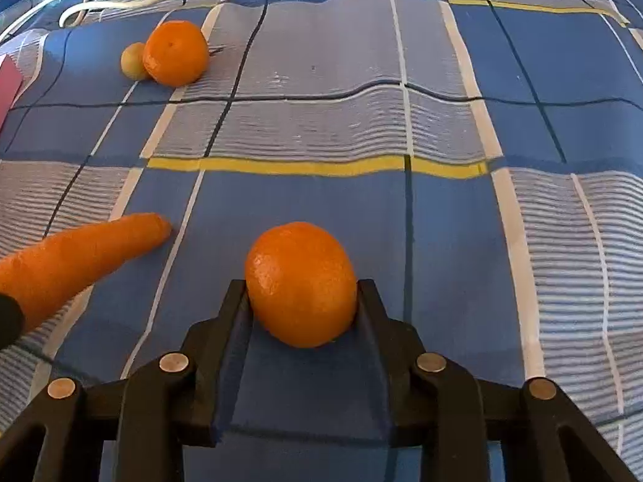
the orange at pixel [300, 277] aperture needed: 3 cm
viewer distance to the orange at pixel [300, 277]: 10 cm
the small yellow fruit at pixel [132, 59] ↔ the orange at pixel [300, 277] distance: 19 cm
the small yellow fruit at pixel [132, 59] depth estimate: 22 cm
